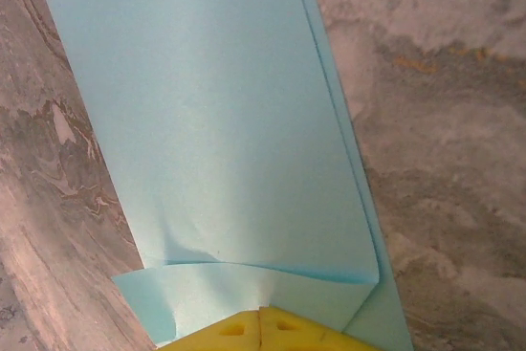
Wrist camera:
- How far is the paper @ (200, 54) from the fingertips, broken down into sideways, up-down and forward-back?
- Left 0.5 inches, then up 2.5 inches, then forward 0.5 inches.
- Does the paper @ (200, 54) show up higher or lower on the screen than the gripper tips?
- Higher.
